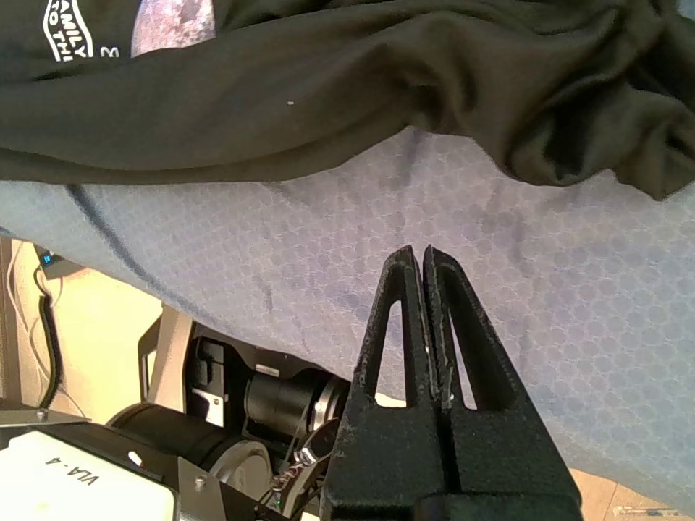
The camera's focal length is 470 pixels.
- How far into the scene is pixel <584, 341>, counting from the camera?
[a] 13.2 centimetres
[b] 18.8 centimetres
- b
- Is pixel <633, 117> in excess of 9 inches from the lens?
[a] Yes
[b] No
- b
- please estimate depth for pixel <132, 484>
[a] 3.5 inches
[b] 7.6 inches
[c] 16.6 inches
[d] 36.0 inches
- c
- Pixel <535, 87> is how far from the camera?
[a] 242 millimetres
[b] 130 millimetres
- b
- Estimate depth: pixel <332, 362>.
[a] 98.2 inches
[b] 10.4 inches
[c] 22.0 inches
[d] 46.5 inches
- b
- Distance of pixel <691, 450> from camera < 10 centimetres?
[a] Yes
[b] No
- b
